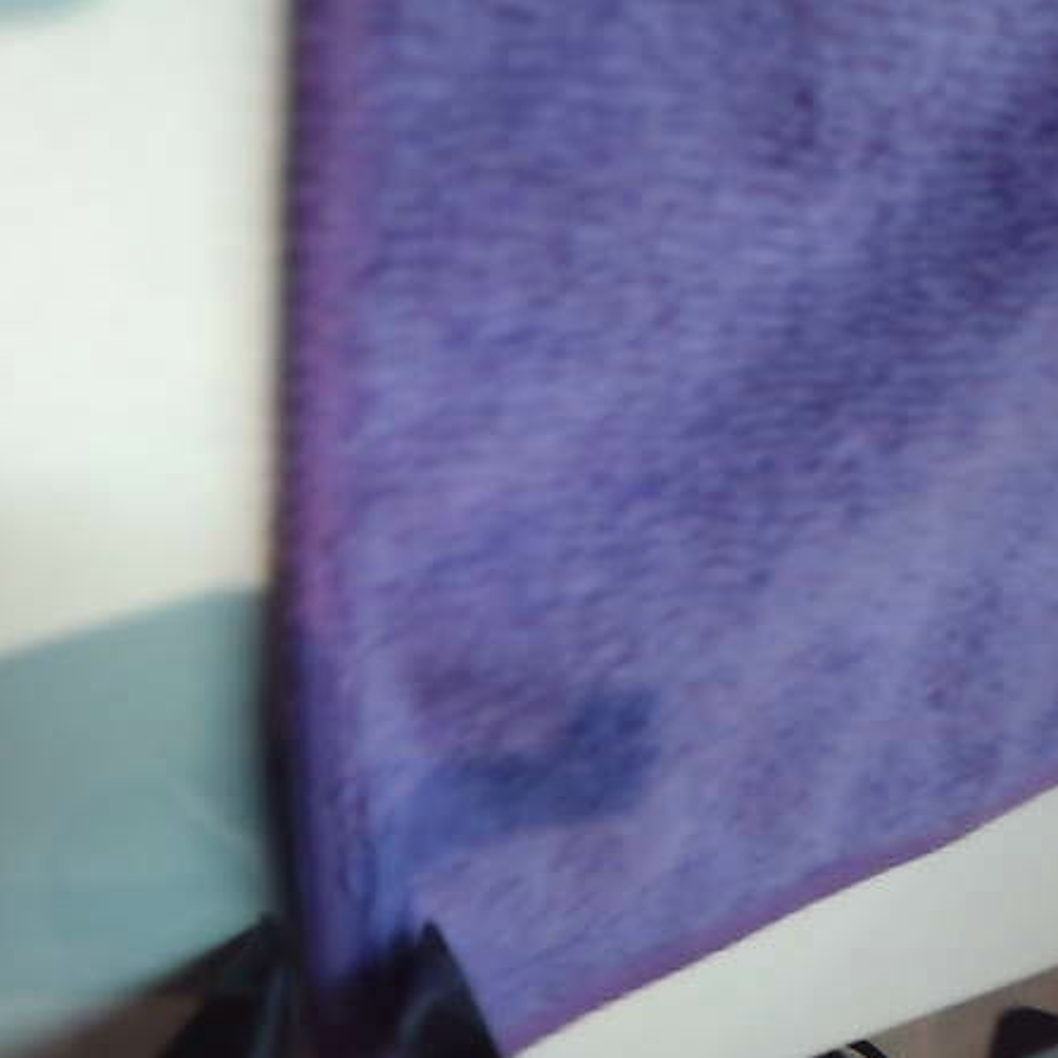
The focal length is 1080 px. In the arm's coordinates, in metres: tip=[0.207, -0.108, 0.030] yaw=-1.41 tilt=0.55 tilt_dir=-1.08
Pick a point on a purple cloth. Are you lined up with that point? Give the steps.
Purple cloth: pixel (742, 481)
Where the gripper would land: (322, 927)
Offset right in the image ≈ 0.045 m
Offset up in the image ≈ 0.038 m
Image right, in the arm's axes = (cos(yaw), sin(yaw)) = (cos(-1.41), sin(-1.41)) = (0.160, -0.987)
Image up, in the arm's axes = (-sin(yaw), cos(yaw)) = (0.987, 0.160)
Move = offset right * image right + offset up * image up = 0.045 * (0.160, -0.987) + 0.038 * (0.987, 0.160) = (0.045, -0.038) m
Goal = tip + move = (0.207, -0.108) + (0.045, -0.038) = (0.252, -0.146) m
Length of the move = sqrt(0.045^2 + (-0.038)^2) = 0.059 m
Lined up (within 0.02 m)? 0.059 >= 0.02, so no
